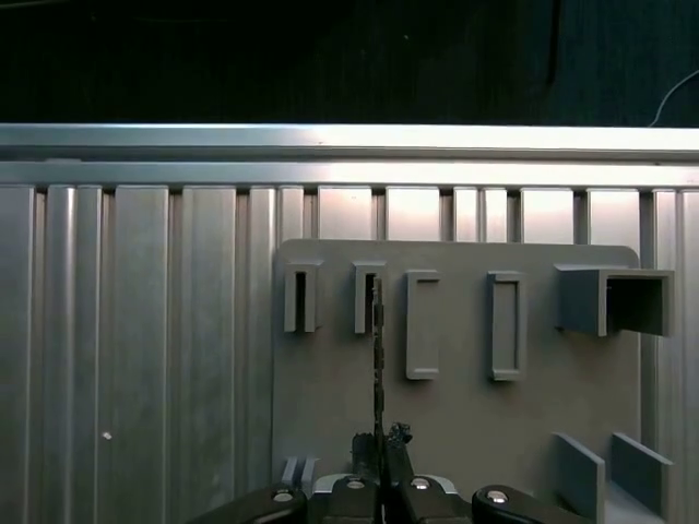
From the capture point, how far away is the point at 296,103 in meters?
1.012

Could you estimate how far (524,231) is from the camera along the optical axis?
0.819 feet

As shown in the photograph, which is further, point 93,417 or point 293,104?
point 293,104

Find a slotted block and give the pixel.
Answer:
[368, 298]

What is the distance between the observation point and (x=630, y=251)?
0.246 m

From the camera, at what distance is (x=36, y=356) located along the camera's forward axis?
246 millimetres

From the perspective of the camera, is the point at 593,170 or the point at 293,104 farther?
the point at 293,104

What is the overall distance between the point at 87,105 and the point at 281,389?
105.2 centimetres

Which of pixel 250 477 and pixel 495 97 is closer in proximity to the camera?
pixel 250 477

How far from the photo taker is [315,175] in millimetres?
248

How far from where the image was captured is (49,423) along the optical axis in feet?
0.809

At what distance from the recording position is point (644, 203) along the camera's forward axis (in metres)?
0.254

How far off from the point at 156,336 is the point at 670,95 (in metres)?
1.294

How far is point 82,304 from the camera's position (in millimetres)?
247

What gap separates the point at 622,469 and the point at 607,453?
0.011m

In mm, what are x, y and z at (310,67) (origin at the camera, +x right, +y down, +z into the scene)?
(-88, -473, 1015)

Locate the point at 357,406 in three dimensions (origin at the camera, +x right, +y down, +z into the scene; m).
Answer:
(0.005, 0.077, 0.241)

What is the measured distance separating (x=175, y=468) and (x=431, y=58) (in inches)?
40.78

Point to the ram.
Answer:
(379, 344)
